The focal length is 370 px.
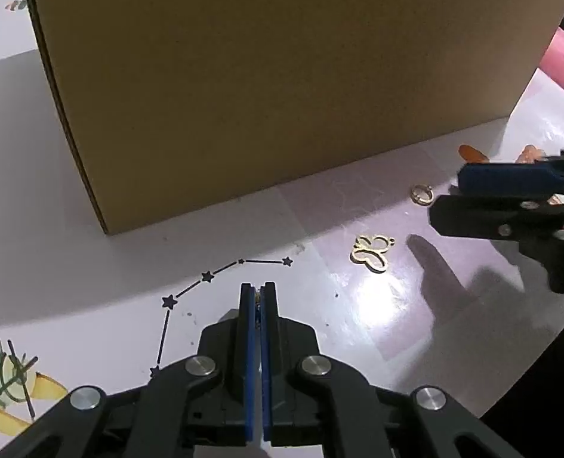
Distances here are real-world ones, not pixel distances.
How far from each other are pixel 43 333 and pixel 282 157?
12.0cm

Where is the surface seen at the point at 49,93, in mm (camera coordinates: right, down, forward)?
(-148, -85, 187)

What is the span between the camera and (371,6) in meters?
0.104

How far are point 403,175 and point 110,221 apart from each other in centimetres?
14.4

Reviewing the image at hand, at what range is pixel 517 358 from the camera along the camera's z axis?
0.134 metres

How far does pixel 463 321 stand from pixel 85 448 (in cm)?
14.5

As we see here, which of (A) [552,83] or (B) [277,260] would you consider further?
(A) [552,83]

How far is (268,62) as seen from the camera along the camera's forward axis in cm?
10.8

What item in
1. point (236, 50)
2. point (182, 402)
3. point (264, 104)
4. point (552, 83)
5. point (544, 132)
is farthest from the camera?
point (552, 83)

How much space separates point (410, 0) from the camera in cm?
10.8

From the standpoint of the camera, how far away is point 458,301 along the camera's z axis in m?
0.147

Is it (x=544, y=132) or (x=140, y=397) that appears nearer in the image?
(x=140, y=397)

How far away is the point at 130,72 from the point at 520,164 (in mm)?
146

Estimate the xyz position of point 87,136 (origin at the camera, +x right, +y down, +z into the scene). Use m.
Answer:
(-0.059, -0.028, 0.097)

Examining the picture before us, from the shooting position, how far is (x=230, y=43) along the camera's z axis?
3.74 inches

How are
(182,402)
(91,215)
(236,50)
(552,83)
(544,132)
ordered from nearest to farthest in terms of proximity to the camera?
(182,402) → (236,50) → (91,215) → (544,132) → (552,83)

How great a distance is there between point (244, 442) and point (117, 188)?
9.5 centimetres

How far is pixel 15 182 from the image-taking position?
146 millimetres

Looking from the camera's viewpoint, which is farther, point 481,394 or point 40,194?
point 40,194

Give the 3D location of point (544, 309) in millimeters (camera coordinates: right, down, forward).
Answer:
(135, 44, 150)

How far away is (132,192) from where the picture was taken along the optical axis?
0.416 feet

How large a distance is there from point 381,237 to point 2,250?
0.556ft

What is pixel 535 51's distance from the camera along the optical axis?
18.3 cm
